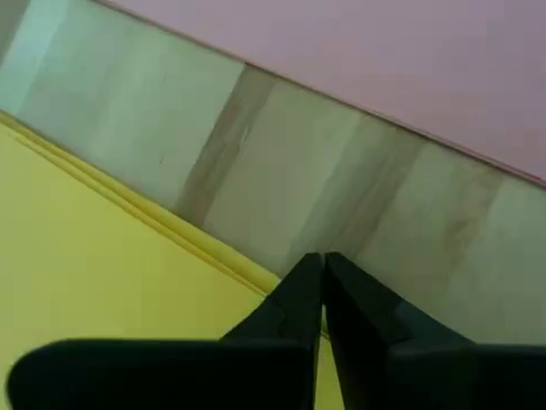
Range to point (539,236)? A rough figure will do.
Around 8 centimetres
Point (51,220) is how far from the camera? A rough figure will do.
Around 12 centimetres
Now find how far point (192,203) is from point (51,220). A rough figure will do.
Around 5 centimetres
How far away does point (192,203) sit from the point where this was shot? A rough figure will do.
Around 11 centimetres
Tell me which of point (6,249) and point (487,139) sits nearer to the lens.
Point (487,139)
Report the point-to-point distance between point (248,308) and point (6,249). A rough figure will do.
Around 9 centimetres
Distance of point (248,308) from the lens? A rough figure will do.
Around 10 centimetres
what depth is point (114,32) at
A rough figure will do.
Around 12 centimetres
